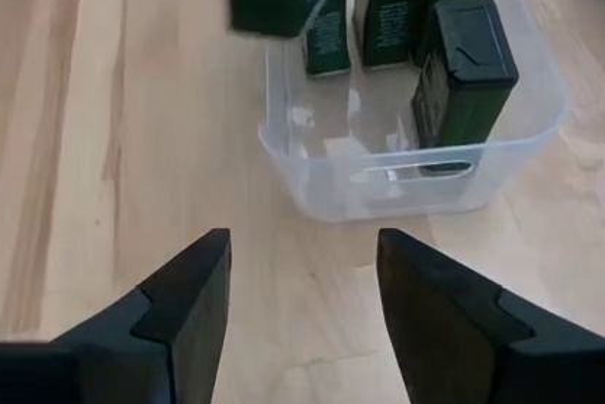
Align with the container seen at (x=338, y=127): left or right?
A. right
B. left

A

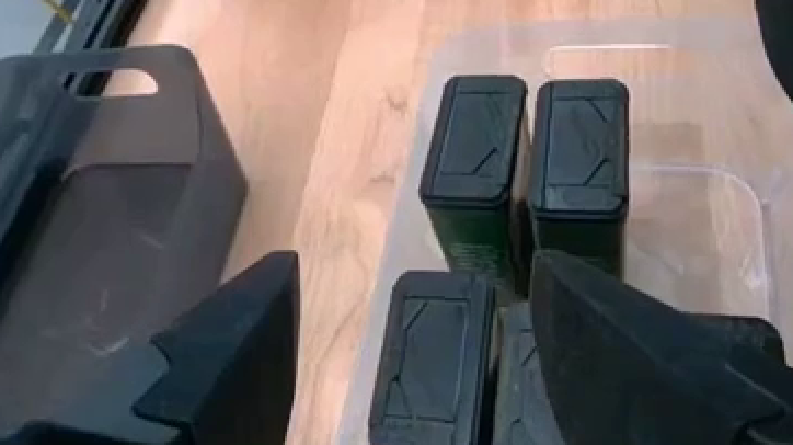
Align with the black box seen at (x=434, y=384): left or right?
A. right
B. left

A

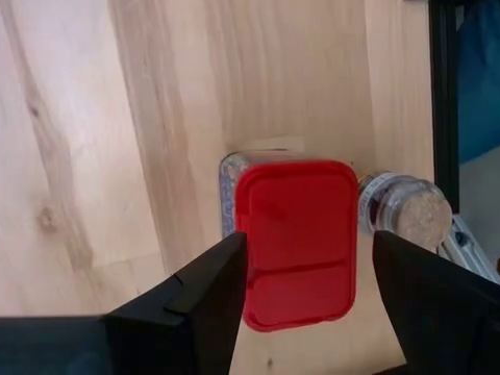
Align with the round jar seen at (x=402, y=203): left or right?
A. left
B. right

B

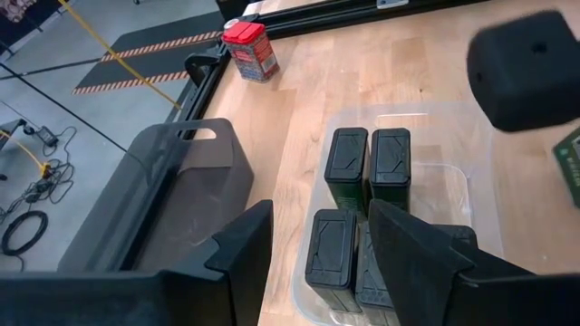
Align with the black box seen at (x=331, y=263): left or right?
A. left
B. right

B

